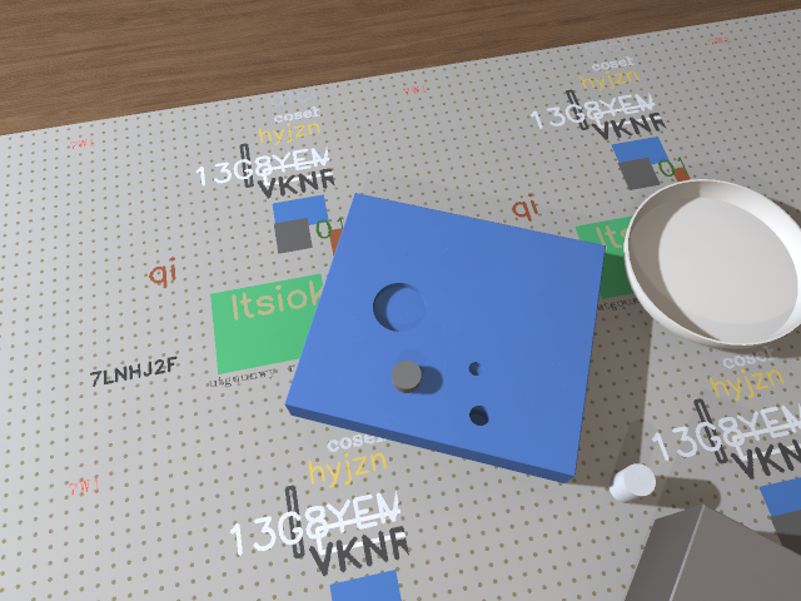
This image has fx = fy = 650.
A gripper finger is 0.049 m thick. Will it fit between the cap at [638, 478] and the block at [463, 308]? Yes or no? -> No
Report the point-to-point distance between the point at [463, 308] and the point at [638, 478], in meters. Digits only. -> 0.128
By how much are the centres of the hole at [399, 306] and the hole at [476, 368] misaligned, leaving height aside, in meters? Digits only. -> 0.056
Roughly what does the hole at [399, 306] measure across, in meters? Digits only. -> 0.031
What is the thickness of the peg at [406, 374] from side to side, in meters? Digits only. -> 0.016
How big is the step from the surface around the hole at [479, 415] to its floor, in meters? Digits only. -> 0.017
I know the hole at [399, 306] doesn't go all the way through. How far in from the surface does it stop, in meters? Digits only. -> 0.005
